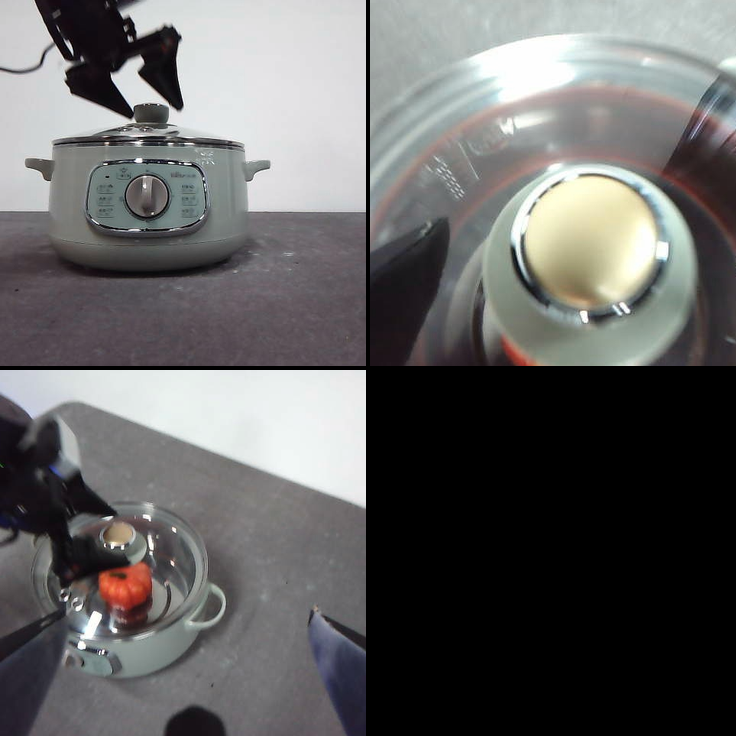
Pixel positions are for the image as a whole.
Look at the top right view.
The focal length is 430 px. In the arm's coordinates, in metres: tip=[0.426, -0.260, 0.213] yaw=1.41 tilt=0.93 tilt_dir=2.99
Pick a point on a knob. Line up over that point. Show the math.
Knob: at (589, 242)
Spot straight below the gripper: (596, 228)
Offset right in the image: about -0.002 m
Offset up in the image: about -0.005 m
Image right, in the arm's axes = (cos(yaw), sin(yaw)) = (cos(1.41), sin(1.41)) = (0.160, 0.987)
Image up, in the arm's axes = (-sin(yaw), cos(yaw)) = (-0.987, 0.160)
Move = offset right * image right + offset up * image up = -0.002 * (0.160, 0.987) + (-0.005) * (-0.987, 0.160) = (0.005, -0.003) m
Goal = tip + move = (0.426, -0.260) + (0.005, -0.003) = (0.431, -0.263) m
Length of the move = sqrt(0.005^2 + (-0.003)^2) = 0.006 m
Lined up to begin with (within 0.02 m)? 0.006 < 0.02, so yes
